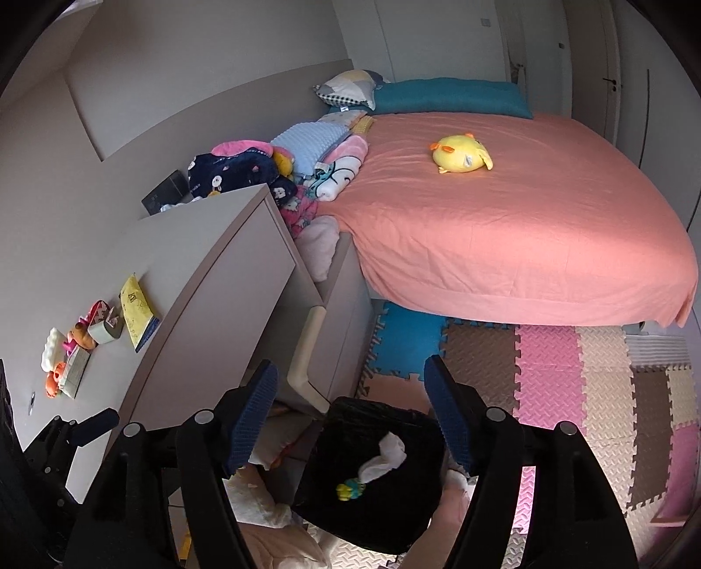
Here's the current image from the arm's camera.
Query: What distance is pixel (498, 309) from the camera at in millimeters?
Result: 818 millimetres.
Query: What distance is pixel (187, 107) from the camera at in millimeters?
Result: 620 millimetres.
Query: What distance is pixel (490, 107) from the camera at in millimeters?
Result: 1240 millimetres.
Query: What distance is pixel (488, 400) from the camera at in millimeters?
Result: 754 millimetres.
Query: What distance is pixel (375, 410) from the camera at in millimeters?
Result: 656 millimetres.
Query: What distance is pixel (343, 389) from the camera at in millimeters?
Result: 787 millimetres.
